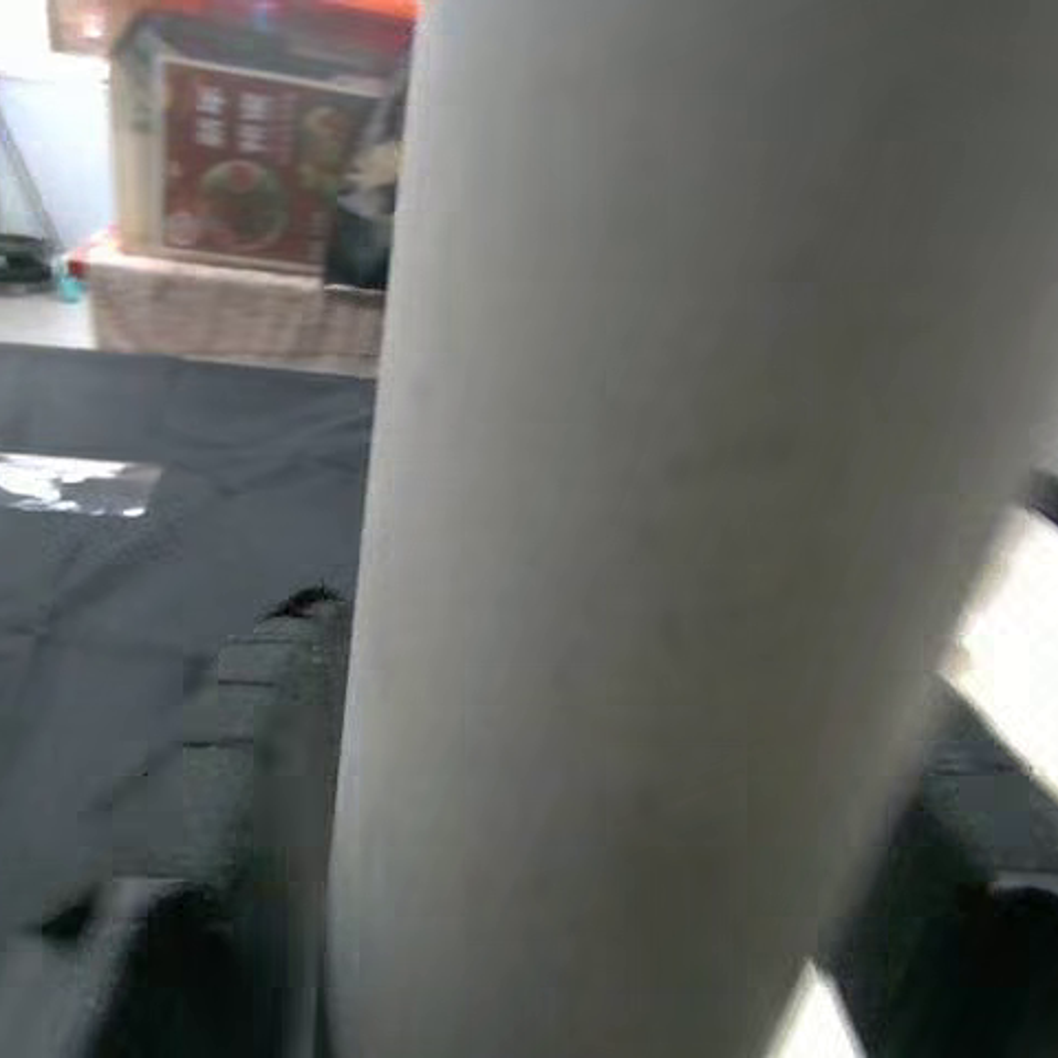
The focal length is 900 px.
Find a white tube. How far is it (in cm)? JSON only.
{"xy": [752, 265], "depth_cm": 4.6}
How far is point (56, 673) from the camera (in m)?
0.312
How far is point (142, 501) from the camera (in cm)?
43.3
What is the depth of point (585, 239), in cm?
4.8
